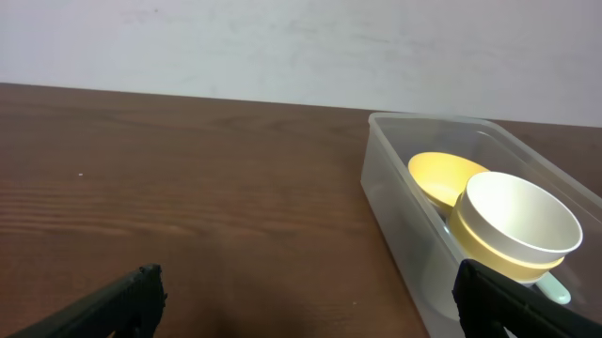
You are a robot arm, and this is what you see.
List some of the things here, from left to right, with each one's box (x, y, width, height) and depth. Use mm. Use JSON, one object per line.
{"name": "gray plastic bin", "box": [361, 113, 241, 224], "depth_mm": 244}
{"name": "yellow bowl", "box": [408, 152, 80, 63], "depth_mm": 384}
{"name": "yellow bowl", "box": [448, 207, 115, 76], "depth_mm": 198}
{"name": "white bowl", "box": [456, 172, 126, 92], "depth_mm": 233}

